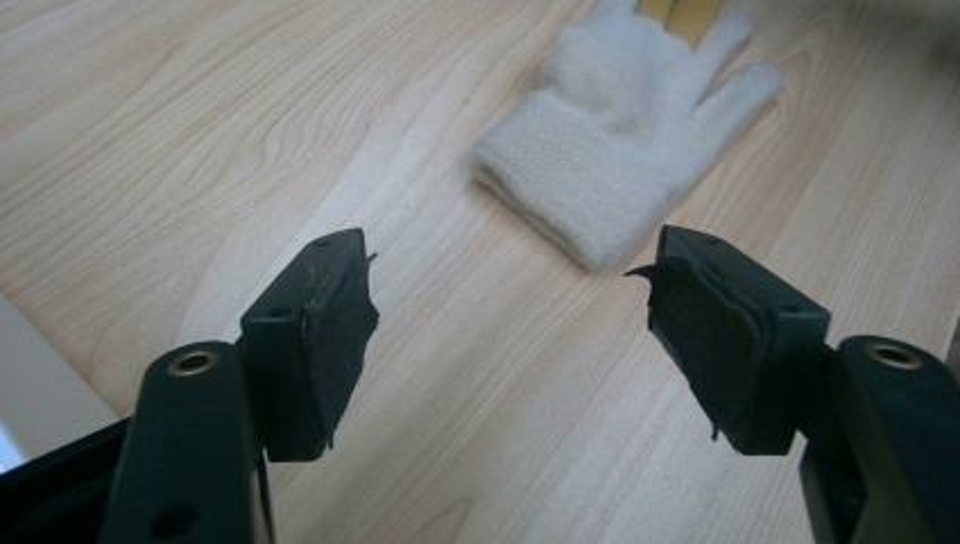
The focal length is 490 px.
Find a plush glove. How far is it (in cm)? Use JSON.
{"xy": [614, 139], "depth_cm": 21.4}
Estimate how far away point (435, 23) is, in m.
0.26
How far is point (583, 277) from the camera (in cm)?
20.4
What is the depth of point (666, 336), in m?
0.10
